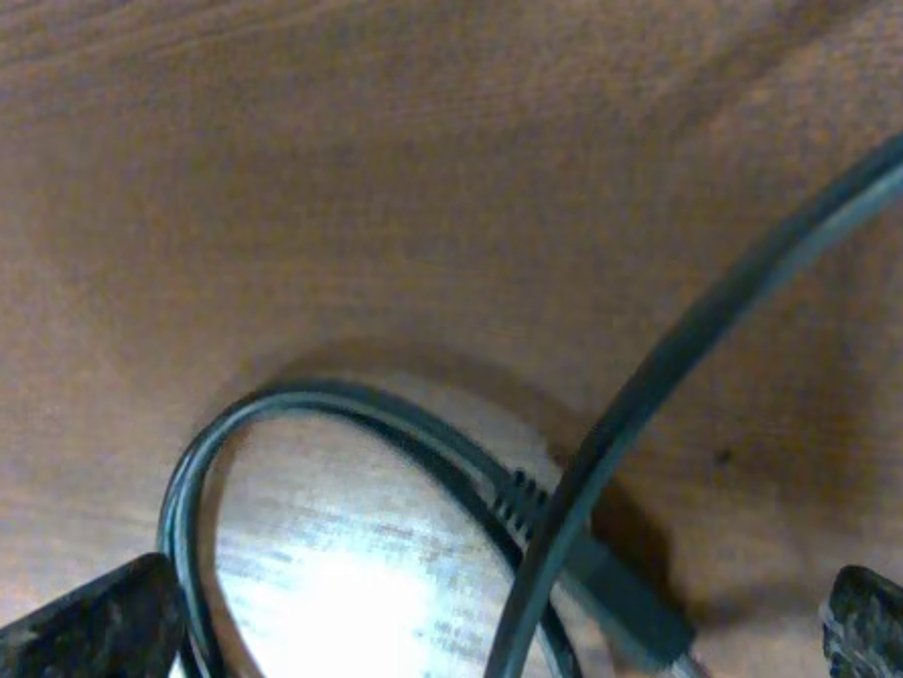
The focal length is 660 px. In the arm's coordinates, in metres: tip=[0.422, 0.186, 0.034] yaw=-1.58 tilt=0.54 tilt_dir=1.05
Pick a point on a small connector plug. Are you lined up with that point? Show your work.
Small connector plug: pixel (634, 605)
Going straight down, the gripper lands at: (596, 517)
Offset right in the image ≈ 0.008 m
Offset up in the image ≈ -0.016 m
Image right, in the arm's axes = (cos(yaw), sin(yaw)) = (cos(-1.58), sin(-1.58)) = (-0.009, -1.000)
Image up, in the arm's axes = (-sin(yaw), cos(yaw)) = (1.000, -0.009)
Move = offset right × image right + offset up × image up = 0.008 × (-0.009, -1.000) + (-0.016) × (1.000, -0.009) = (-0.016, -0.008) m
Target = tip + move = (0.422, 0.186) + (-0.016, -0.008) = (0.406, 0.178) m
Distance to move = √((-0.016)² + (-0.008)²) = 0.018 m
Lined up (within 0.02 m)? 0.018 < 0.02, so yes
